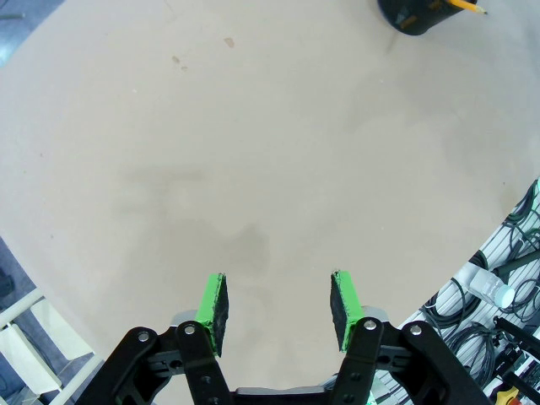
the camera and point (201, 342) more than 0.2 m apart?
No
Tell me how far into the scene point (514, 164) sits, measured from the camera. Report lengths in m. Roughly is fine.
Around 0.35 m
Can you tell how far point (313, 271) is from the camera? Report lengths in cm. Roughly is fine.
Around 34 cm
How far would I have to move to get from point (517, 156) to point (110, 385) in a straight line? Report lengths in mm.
Around 529 mm
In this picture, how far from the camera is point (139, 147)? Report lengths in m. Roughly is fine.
Around 0.29 m
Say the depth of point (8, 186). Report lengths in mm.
Around 278 mm
